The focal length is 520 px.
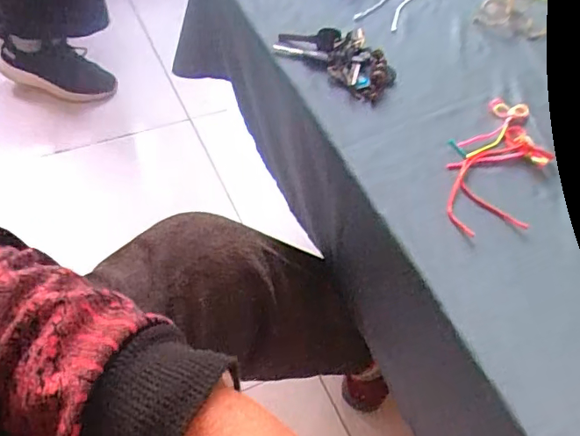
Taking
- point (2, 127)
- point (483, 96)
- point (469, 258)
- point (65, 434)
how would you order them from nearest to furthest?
point (65, 434)
point (469, 258)
point (483, 96)
point (2, 127)

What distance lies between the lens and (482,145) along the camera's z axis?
0.548 m

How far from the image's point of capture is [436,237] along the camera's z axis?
1.520 feet

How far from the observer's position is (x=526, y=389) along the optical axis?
38.6 cm

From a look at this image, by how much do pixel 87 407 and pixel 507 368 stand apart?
31.2 centimetres

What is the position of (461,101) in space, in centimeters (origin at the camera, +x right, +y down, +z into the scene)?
(19.5, -13.2, 59.3)

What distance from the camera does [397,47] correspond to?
669 mm

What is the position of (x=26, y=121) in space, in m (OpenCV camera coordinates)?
(-0.644, -0.235, 1.266)

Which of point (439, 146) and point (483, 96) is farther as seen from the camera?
point (483, 96)

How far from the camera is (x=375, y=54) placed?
0.613 meters

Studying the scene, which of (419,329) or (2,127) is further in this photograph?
(2,127)

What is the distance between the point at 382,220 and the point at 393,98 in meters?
0.182

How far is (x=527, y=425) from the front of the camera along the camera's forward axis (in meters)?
0.371

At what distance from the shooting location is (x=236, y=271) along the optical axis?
463mm

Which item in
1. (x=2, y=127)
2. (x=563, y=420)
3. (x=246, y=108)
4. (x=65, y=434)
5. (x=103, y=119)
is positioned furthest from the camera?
(x=2, y=127)

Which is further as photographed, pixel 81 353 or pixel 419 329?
pixel 419 329

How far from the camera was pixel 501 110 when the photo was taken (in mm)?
587

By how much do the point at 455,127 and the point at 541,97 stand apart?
12.5 centimetres

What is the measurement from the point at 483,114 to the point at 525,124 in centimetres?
4.6

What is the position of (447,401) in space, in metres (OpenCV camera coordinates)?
(0.141, 0.164, 0.468)

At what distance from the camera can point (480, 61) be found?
0.654 meters

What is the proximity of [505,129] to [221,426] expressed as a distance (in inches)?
18.79

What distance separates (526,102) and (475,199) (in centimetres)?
17.4
